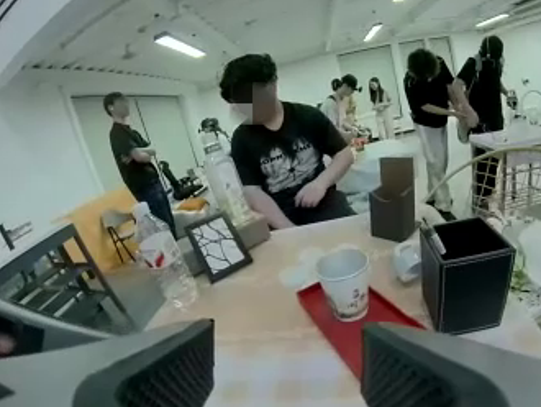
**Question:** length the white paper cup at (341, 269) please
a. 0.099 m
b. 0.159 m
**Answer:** a

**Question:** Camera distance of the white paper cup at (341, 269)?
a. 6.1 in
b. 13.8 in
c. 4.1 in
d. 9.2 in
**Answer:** b

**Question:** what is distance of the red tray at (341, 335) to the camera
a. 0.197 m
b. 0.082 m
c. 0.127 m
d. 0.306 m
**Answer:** d

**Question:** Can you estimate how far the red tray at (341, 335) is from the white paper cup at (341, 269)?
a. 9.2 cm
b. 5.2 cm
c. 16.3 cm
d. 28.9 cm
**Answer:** a

